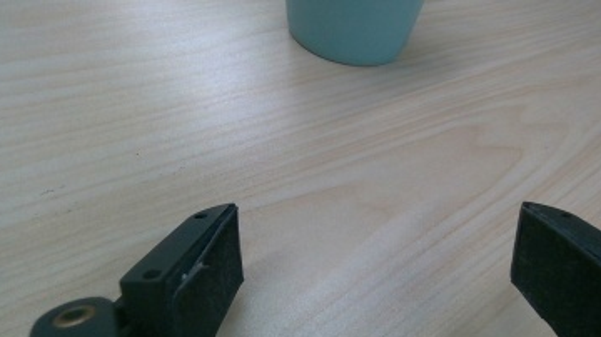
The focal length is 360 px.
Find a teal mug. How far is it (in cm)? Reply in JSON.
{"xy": [356, 30], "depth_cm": 17.2}
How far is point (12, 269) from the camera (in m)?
0.103
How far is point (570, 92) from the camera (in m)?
0.212
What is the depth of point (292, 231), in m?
0.126
